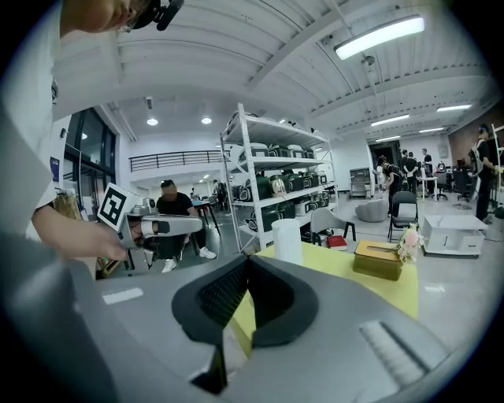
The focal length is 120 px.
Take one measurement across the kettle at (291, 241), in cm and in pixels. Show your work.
True span ≈ 13.2 cm
Opposite edges: (273, 243), (301, 241)
Span in the image = √((301 − 273)² + (243 − 241)²) = 28 px
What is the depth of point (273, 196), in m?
1.33
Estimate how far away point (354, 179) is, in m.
4.13
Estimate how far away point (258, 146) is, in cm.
135.4
